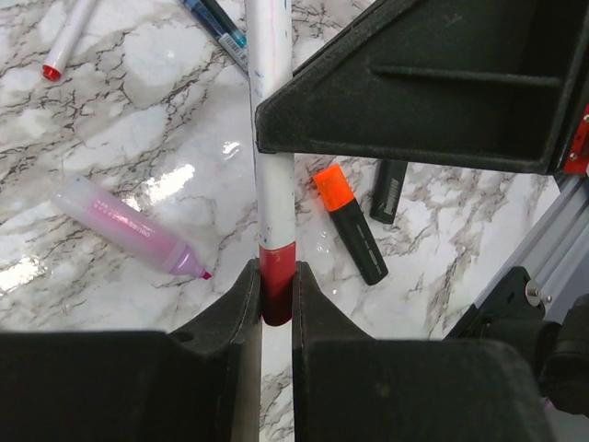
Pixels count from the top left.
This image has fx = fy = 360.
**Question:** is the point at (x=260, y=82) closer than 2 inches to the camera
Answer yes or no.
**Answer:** No.

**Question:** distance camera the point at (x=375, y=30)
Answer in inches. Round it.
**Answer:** 4 inches.

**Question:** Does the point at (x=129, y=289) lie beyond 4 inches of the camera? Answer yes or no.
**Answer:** Yes.

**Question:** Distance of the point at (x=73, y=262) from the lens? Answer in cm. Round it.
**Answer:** 21 centimetres.

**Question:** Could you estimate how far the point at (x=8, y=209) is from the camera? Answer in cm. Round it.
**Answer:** 20 centimetres.

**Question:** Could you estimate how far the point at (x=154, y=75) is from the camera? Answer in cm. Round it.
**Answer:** 25 centimetres.

